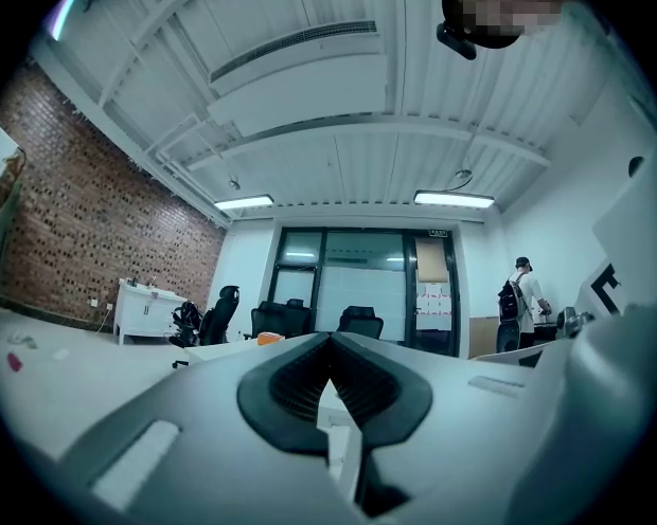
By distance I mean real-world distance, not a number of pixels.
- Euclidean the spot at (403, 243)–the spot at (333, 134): 2.20 m
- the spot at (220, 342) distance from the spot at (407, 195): 3.28 m
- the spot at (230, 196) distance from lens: 2.78 m
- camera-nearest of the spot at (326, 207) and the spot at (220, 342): the spot at (220, 342)
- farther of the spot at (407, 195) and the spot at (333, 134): the spot at (407, 195)
